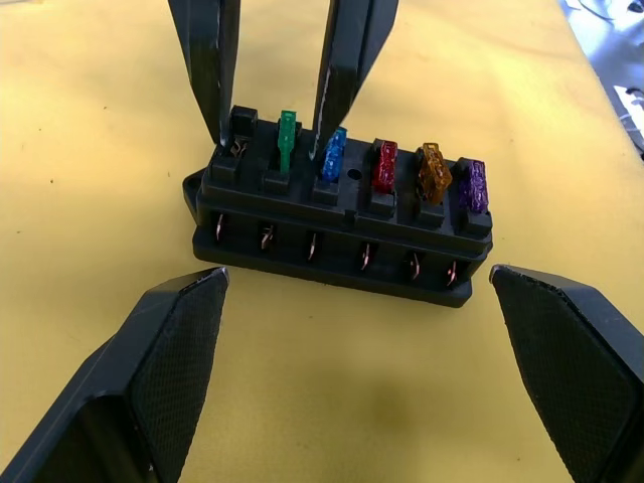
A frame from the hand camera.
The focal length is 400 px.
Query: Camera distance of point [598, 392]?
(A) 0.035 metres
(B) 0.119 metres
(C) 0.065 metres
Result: C
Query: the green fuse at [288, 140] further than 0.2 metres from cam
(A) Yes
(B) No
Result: B
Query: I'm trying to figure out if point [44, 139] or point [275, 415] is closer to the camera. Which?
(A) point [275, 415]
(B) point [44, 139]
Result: A
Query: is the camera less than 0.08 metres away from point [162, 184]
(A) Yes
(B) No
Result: B
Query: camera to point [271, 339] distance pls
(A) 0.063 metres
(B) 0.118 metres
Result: B
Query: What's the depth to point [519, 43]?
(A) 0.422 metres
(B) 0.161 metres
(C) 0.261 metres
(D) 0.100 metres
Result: C
